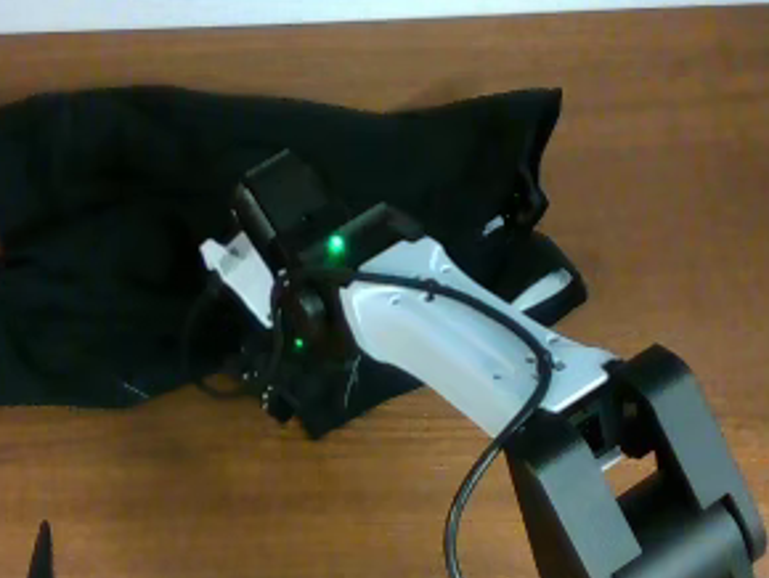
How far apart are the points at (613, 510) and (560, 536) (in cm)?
2.7
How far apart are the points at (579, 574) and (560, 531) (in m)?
0.03
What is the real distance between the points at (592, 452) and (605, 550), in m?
0.04
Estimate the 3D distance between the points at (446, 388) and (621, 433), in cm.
10.4
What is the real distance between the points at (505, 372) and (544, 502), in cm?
7.5
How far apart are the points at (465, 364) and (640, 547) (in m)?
0.13
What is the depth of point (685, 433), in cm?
55.2
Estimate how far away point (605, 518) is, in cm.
54.3
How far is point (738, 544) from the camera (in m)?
0.57
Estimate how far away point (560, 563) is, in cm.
57.1
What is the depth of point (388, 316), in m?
0.67
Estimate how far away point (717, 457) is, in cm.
55.8
